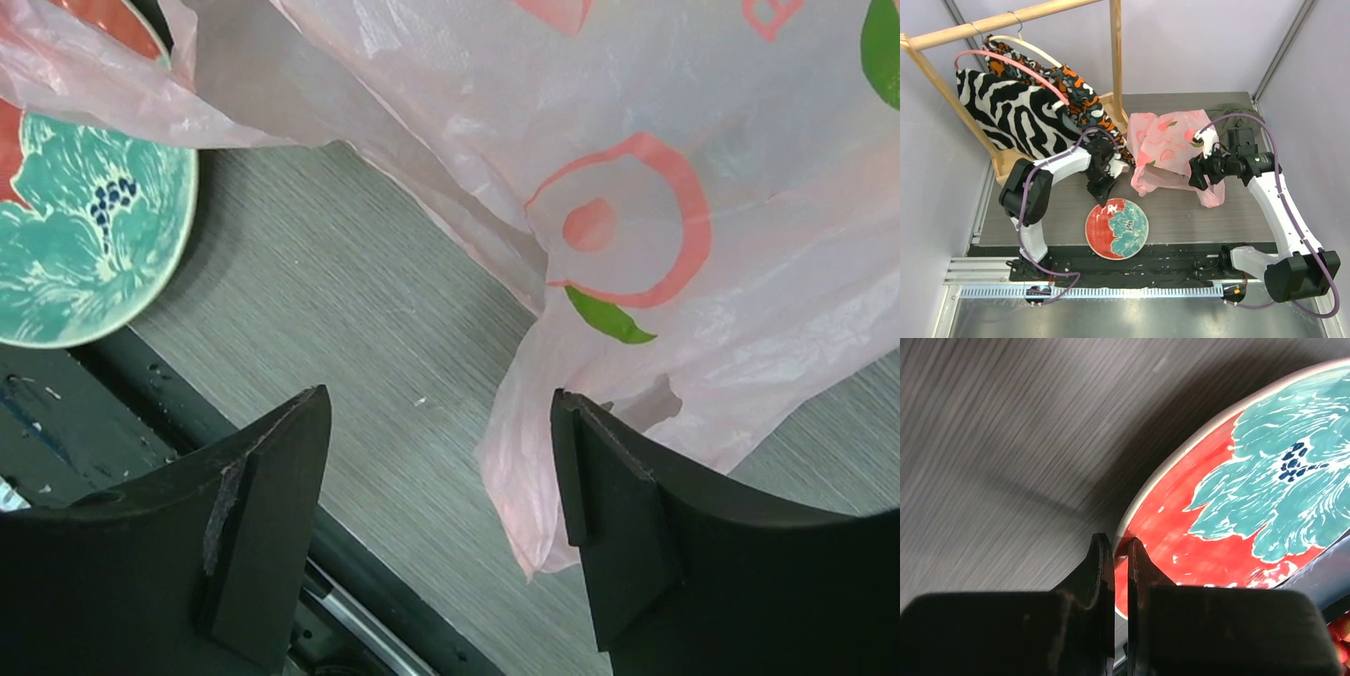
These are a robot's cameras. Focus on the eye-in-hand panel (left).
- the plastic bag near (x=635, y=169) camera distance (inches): 7.2
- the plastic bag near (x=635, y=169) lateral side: right
